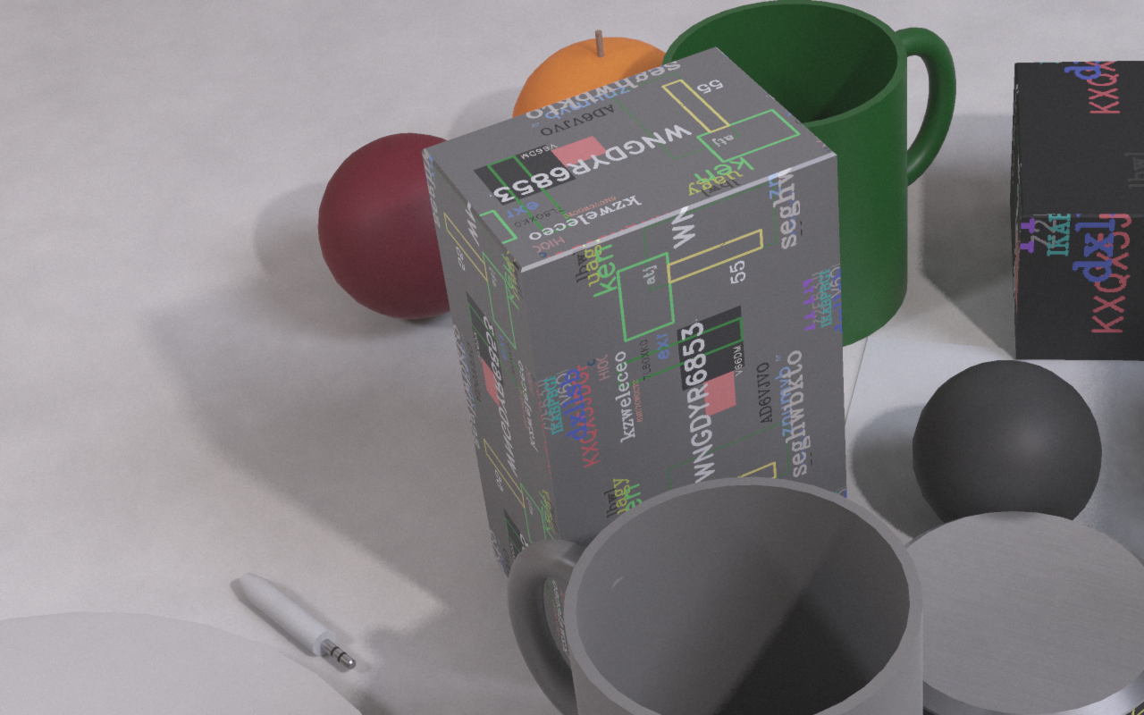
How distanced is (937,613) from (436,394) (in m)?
0.22

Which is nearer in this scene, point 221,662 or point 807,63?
point 221,662

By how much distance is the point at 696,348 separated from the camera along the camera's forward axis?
561 mm

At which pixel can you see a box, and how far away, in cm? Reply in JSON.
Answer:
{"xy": [642, 300], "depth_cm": 54.3}

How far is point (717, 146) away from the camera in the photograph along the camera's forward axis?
552mm

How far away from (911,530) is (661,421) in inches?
4.92

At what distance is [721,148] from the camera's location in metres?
0.55

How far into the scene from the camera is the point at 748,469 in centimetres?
59.6

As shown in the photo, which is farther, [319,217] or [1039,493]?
[319,217]

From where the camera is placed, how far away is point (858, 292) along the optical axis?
2.360 ft

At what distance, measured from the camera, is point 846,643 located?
0.55 meters

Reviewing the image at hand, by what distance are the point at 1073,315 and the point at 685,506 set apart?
0.729ft

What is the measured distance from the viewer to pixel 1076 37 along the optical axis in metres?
0.87

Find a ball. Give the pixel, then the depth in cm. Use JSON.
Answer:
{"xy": [384, 229], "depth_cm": 72.3}

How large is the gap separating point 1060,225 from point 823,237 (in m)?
0.15

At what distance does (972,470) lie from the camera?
2.016 ft

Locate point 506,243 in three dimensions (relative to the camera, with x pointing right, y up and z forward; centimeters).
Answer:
(-1.7, 2.9, 52.8)

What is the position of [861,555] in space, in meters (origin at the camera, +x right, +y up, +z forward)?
(0.073, -0.050, 0.526)

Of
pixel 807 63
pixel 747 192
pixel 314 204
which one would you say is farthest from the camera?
pixel 314 204
